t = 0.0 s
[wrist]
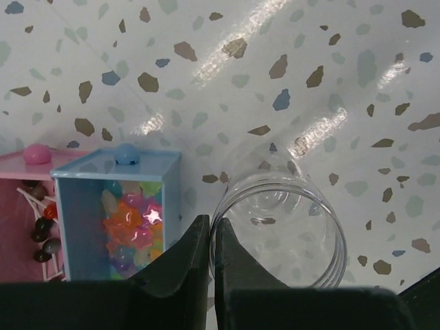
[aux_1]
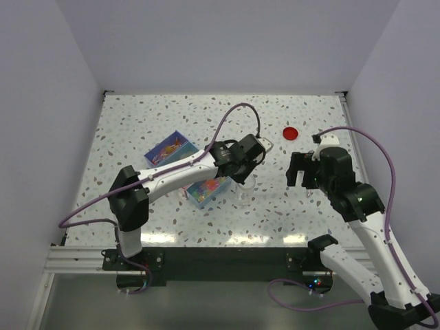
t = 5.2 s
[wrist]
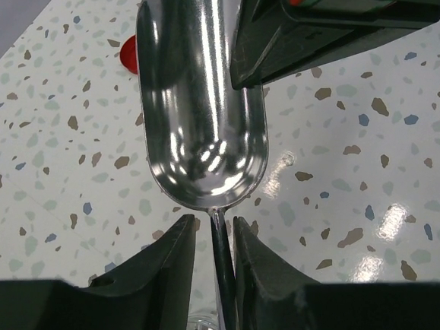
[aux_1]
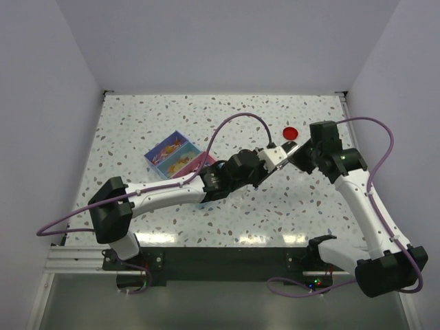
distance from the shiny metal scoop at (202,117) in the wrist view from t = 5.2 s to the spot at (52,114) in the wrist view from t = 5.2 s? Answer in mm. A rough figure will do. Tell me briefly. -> Approximately 368 mm.
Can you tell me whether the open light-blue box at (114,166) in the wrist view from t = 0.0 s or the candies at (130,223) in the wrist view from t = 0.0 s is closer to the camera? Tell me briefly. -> The open light-blue box, I think.
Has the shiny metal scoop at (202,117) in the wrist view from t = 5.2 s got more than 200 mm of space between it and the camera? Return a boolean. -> False
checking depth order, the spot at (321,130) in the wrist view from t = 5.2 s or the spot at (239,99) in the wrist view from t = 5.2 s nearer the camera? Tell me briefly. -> It's the spot at (239,99) in the wrist view from t = 5.2 s.
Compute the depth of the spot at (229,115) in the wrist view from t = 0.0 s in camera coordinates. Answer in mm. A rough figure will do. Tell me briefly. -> I'd estimate 253 mm.
